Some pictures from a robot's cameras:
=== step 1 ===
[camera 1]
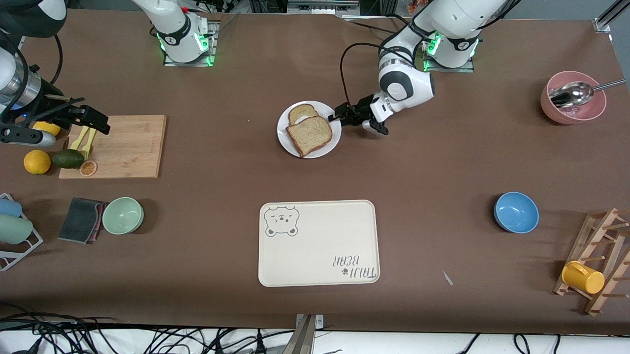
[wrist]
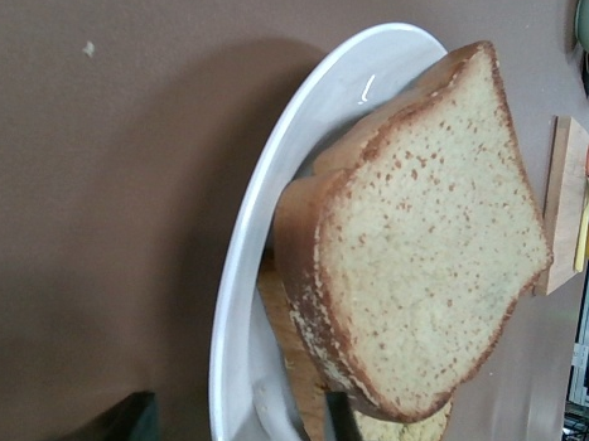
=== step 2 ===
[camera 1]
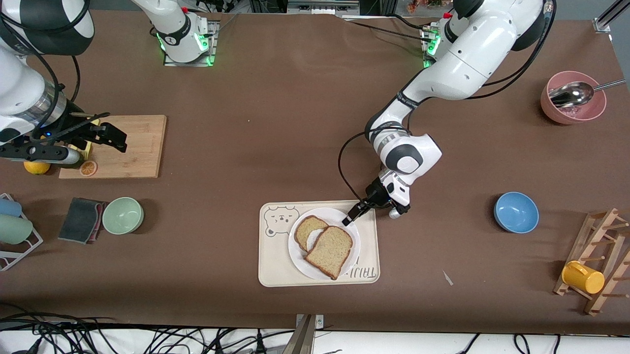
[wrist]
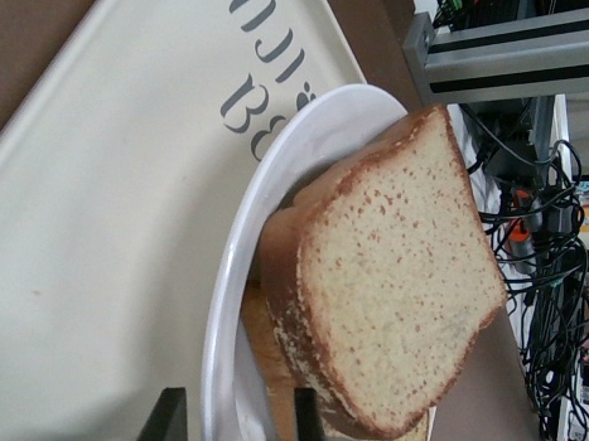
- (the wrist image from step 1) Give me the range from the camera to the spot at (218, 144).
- The camera is 16.3 centimetres from the spot at (218, 144).
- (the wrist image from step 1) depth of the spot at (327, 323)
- It's 14.5 centimetres away.
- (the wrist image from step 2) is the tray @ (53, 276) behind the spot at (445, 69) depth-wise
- no
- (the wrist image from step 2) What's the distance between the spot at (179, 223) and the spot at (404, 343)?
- They're about 10.1 centimetres apart.
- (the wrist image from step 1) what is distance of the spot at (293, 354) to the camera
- Maybe 18.4 centimetres.
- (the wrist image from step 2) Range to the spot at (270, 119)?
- 21.7 centimetres.
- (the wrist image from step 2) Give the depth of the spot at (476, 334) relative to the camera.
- About 24.1 centimetres from the camera.
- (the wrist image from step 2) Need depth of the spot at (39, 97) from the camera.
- Roughly 12.7 centimetres.
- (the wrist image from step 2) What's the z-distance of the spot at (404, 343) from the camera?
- Looks like 19.7 centimetres.
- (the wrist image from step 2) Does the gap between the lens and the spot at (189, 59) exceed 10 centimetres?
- yes
